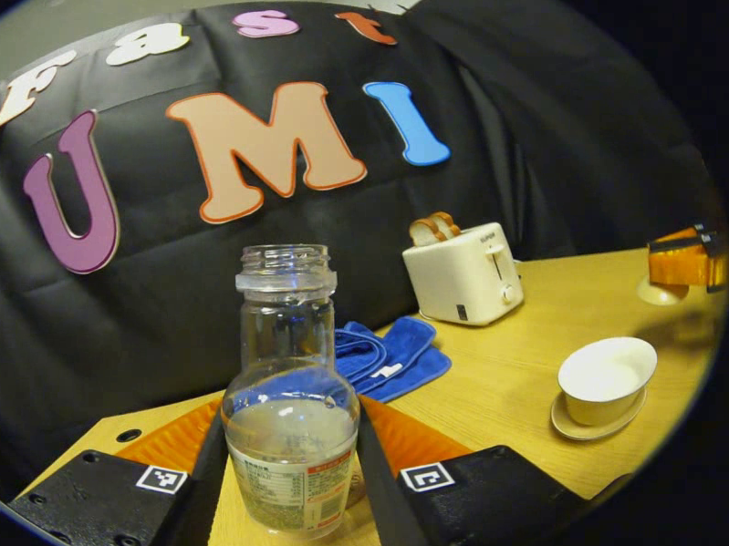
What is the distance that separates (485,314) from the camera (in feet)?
1.474

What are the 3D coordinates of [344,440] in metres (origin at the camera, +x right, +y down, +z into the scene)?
(-0.004, 0.076, 0.099)

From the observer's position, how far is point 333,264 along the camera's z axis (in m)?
0.542

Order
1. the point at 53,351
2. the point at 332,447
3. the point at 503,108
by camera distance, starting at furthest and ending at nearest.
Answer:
the point at 503,108
the point at 53,351
the point at 332,447

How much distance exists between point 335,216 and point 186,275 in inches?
11.73

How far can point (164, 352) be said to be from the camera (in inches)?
16.04

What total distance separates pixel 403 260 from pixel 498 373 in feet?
1.154

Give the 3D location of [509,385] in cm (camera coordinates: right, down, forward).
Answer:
(17.0, 13.7, 27.7)

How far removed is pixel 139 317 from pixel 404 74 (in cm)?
93.0

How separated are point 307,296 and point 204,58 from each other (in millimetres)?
695

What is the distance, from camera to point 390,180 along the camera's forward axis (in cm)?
59.8

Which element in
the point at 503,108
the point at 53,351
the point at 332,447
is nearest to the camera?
the point at 332,447

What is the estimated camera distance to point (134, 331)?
0.383 meters

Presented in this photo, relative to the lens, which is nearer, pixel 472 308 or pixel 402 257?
pixel 472 308

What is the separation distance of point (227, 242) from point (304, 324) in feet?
1.341

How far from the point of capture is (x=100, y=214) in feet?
1.079

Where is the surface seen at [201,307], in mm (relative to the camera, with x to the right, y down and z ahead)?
(-272, 68, 433)

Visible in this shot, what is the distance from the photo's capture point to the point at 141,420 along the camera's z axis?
345 millimetres

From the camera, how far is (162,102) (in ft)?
1.232

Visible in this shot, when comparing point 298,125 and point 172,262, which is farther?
point 298,125

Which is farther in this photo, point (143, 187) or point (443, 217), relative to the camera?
point (443, 217)

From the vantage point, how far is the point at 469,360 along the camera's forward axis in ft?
1.206

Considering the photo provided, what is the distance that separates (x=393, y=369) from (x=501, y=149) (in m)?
0.797
